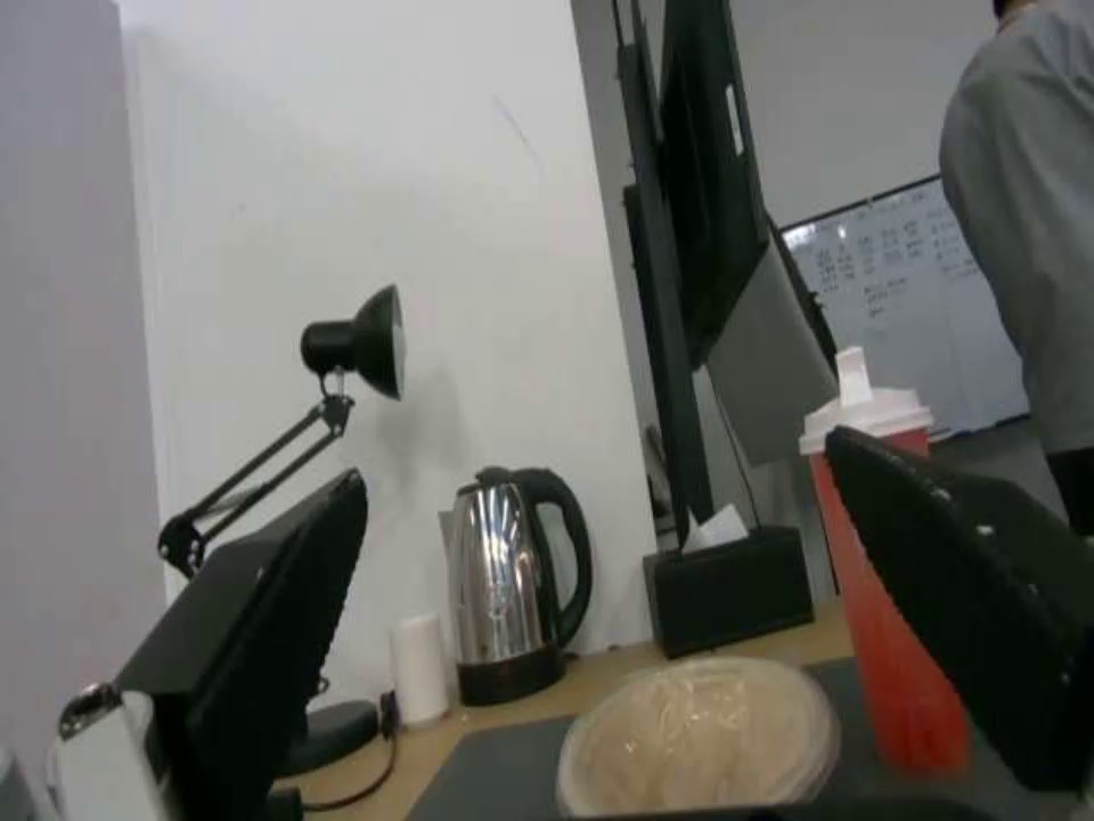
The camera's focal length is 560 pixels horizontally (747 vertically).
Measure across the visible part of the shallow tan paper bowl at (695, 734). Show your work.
Physical span ≈ 15.2 cm
Edge pixels: (565, 743), (837, 725)
Apparent span = √((837 - 565)² + (743 - 725)²) = 273 px
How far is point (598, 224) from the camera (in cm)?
91.0
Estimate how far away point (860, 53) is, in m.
2.870
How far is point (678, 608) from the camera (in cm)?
73.7
